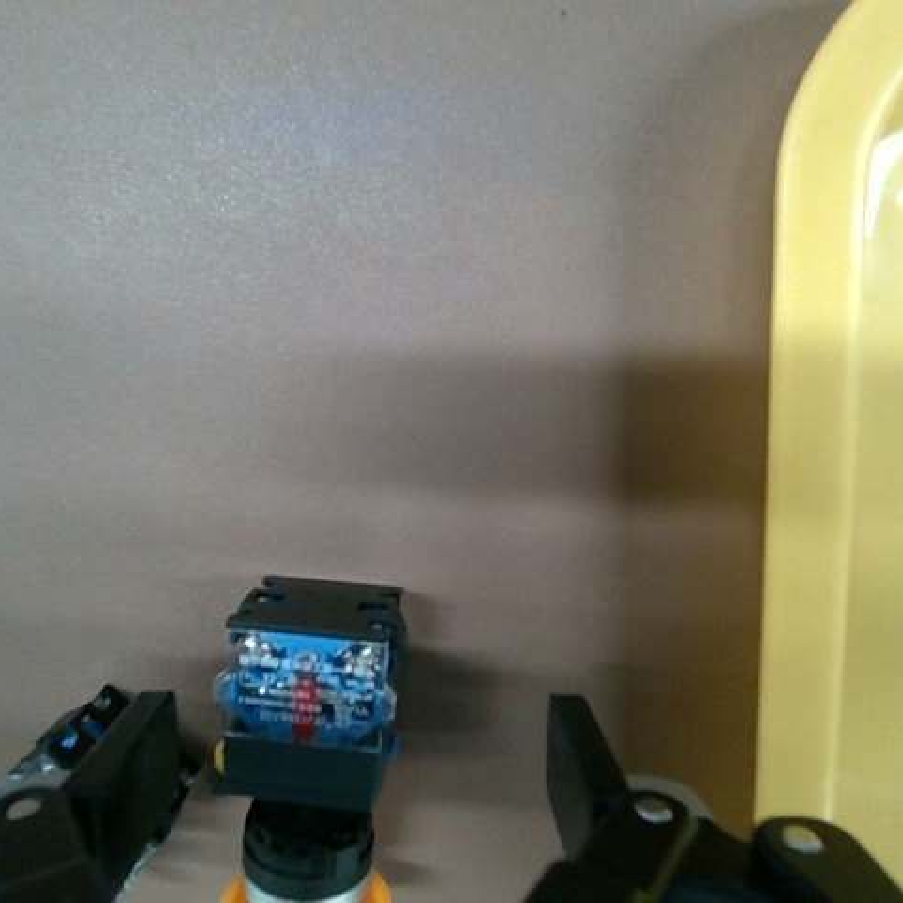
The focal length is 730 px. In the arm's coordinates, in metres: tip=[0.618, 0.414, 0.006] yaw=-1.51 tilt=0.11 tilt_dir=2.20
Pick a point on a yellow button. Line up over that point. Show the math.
Yellow button: at (221, 757)
Where the gripper would land: (368, 719)
Offset right in the image ≈ -0.027 m
Offset up in the image ≈ 0.001 m
Image right, in the arm's axes = (cos(yaw), sin(yaw)) = (cos(-1.51), sin(-1.51)) = (0.061, -0.998)
Image up, in the arm's axes = (-sin(yaw), cos(yaw)) = (0.998, 0.061)
Move = offset right * image right + offset up * image up = -0.027 * (0.061, -0.998) + 0.001 * (0.998, 0.061) = (-0.001, 0.027) m
Goal = tip + move = (0.618, 0.414) + (-0.001, 0.027) = (0.617, 0.441) m
Length of the move = sqrt((-0.001)^2 + 0.027^2) = 0.027 m
Already lined up (within 0.02 m)? 0.027 >= 0.02, so no
